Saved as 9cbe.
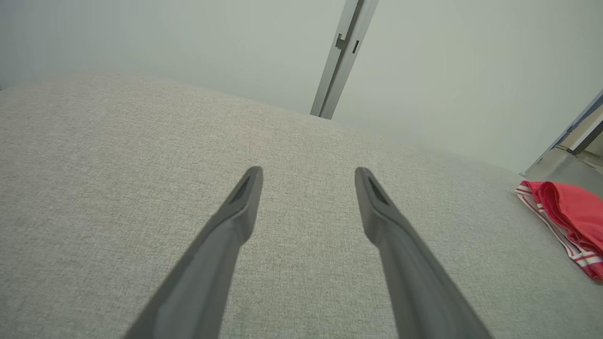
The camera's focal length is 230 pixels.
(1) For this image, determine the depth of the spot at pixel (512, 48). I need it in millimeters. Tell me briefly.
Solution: Roughly 707 millimeters from the viewpoint.
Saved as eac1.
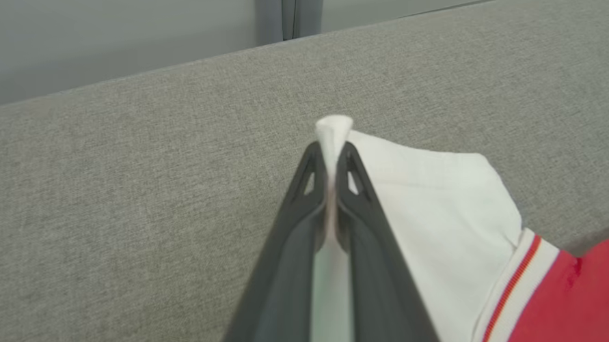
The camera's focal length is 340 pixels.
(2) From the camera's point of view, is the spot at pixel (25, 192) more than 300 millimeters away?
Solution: nope
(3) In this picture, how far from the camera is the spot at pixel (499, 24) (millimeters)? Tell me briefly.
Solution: 253 millimeters, roughly.
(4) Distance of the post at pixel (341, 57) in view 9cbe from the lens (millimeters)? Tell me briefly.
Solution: About 697 millimeters from the camera.
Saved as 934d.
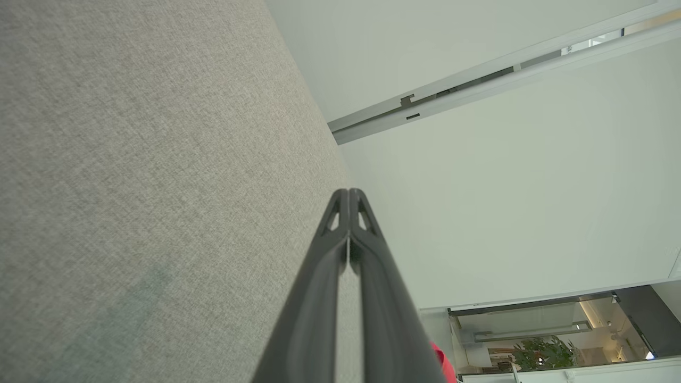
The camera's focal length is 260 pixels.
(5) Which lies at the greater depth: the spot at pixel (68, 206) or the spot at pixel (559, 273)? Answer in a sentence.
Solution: It would be the spot at pixel (559, 273).
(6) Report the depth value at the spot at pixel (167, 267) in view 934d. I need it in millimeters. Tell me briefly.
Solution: Looks like 138 millimeters.
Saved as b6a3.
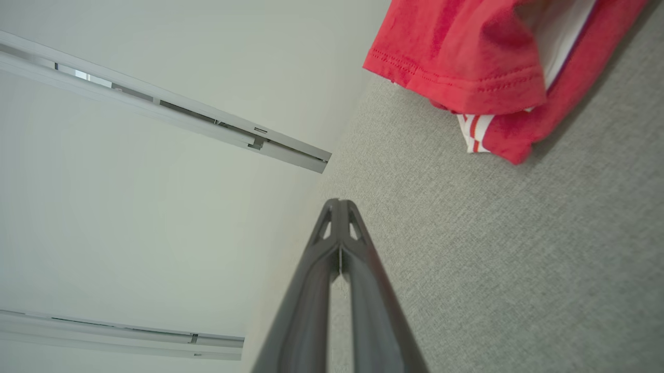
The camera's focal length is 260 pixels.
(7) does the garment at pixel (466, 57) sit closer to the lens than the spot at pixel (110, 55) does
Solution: yep
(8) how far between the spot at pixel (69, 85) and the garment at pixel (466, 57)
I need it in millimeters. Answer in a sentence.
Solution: It's about 785 millimeters.
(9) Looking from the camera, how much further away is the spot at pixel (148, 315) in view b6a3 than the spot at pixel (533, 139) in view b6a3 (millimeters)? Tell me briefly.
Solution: 766 millimeters.
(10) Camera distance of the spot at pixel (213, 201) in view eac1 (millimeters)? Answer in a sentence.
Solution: I'd estimate 169 millimeters.
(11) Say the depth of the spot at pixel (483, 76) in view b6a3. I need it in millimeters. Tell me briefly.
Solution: Somewhere near 118 millimeters.
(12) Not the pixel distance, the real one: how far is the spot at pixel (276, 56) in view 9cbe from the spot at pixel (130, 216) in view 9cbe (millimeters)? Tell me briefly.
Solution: Roughly 597 millimeters in a straight line.
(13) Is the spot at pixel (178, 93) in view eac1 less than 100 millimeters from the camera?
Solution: nope
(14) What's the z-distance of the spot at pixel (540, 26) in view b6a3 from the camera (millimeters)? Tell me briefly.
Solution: Roughly 107 millimeters from the viewpoint.
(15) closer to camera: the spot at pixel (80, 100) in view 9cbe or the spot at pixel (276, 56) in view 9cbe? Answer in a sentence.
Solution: I'd say the spot at pixel (80, 100) in view 9cbe.
